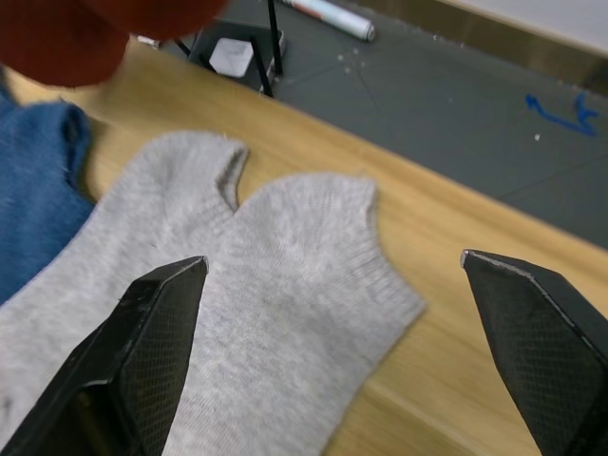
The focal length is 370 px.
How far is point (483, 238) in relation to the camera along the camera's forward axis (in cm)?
17.2

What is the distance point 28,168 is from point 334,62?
0.85 m

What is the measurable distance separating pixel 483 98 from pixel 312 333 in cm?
88.0

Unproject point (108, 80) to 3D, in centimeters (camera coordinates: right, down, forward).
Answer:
(-11.8, -8.5, 21.8)

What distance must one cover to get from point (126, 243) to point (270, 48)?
2.780 ft

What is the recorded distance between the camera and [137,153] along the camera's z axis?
194 millimetres

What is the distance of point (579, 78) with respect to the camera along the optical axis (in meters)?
0.83

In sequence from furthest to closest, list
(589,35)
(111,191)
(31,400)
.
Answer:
1. (589,35)
2. (111,191)
3. (31,400)

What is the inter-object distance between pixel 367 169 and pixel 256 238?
0.07 metres

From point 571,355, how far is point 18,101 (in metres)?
0.29

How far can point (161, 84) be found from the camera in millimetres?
217

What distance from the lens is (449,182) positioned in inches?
7.17

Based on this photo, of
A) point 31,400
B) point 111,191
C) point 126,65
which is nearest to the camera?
point 31,400

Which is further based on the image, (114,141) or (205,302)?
(114,141)

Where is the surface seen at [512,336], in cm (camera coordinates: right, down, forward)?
(4.4, 2.5, 8.0)

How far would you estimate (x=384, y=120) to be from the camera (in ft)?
2.85

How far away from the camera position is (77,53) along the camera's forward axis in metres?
0.19

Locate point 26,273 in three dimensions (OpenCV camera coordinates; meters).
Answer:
(-0.136, 0.024, 0.177)

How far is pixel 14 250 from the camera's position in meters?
0.18

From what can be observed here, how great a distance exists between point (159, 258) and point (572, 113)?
0.97 metres

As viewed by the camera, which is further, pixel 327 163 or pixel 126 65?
pixel 126 65

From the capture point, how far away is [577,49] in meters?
0.79

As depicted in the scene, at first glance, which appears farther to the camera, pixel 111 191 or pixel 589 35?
pixel 589 35
